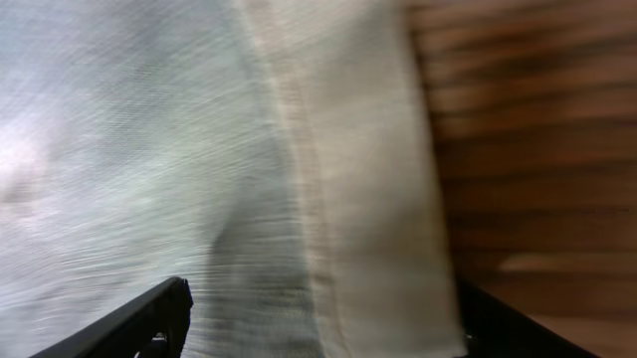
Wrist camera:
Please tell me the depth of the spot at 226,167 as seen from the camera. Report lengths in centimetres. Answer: approx. 10.5 centimetres
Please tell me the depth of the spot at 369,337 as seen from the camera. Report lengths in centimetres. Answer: approx. 10.1 centimetres
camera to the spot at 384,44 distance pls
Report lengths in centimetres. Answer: approx. 7.8 centimetres
